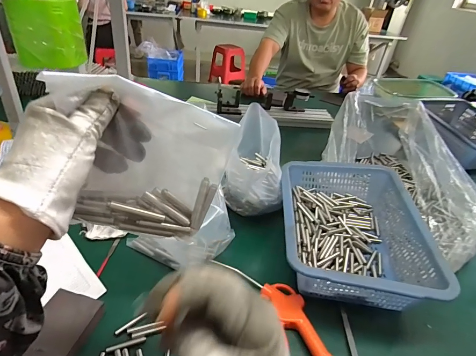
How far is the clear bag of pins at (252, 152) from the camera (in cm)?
57.2
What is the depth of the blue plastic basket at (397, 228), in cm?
52.8
